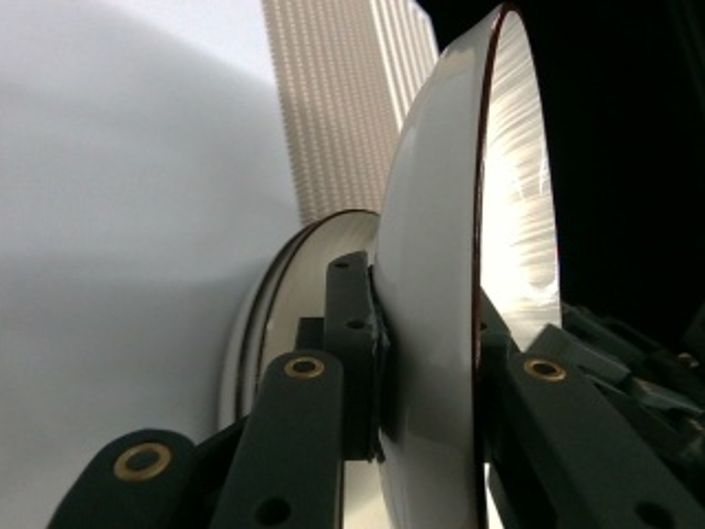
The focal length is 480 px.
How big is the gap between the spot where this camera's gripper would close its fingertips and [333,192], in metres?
0.176

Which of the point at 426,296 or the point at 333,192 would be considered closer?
the point at 426,296

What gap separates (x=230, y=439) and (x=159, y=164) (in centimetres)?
14.1

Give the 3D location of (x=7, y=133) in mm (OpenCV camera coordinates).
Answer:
(-102, -39, 140)

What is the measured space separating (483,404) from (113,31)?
0.187 m

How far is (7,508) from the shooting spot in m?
0.119

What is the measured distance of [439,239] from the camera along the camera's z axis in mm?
81

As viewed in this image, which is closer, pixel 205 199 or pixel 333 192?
pixel 205 199

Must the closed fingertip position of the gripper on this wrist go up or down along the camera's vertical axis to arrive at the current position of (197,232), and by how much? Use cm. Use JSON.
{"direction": "up", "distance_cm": 2.0}

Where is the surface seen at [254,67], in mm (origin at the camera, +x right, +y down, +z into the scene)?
(-51, -102, 247)

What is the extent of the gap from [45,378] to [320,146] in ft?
0.628

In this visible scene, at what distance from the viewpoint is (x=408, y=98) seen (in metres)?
0.421

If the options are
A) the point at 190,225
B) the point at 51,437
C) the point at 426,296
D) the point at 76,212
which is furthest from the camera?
the point at 190,225

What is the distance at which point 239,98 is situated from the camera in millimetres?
231

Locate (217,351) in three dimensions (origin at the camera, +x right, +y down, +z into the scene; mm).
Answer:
(-52, 34, 184)

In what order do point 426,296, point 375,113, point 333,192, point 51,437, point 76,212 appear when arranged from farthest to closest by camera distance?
point 375,113 > point 333,192 > point 76,212 > point 51,437 > point 426,296

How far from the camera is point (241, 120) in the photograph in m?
0.228

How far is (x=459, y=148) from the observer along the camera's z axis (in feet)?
0.273

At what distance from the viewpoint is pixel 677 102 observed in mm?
1103

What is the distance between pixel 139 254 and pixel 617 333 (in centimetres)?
24.3

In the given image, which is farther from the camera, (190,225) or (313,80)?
(313,80)

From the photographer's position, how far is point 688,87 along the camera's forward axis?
109.2 centimetres

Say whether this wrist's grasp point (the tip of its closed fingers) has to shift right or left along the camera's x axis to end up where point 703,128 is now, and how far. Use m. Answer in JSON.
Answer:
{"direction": "right", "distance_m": 0.788}

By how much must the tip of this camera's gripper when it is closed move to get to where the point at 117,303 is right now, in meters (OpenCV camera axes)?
(-0.086, 0.005, 0.042)

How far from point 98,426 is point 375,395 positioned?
0.337ft

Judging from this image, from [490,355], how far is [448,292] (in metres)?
0.013

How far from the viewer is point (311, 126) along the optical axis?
0.279m
